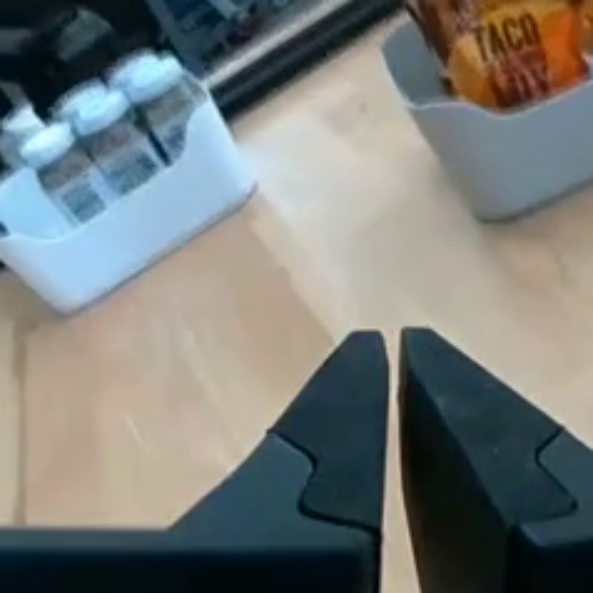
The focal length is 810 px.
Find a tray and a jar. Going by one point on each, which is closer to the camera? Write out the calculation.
Tray: at (524, 155), depth ~ 40.2 cm
Jar: at (120, 145), depth ~ 59.4 cm
Depths: 40.2 < 59.4
Answer: tray
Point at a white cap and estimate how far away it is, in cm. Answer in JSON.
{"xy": [48, 143], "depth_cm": 58.2}
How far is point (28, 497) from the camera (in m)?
0.44
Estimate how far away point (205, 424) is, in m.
0.41
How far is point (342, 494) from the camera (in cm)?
6.2
